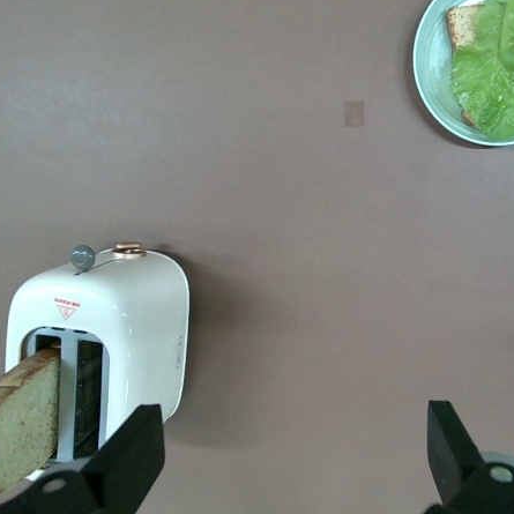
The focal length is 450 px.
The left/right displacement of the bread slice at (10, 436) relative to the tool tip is 0.27 meters left.
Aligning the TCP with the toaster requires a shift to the left.
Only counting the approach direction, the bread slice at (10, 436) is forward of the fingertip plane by 0.21 meters.
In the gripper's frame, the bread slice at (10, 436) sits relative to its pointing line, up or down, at 0.13 meters down.
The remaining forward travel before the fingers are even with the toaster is 0.26 meters.
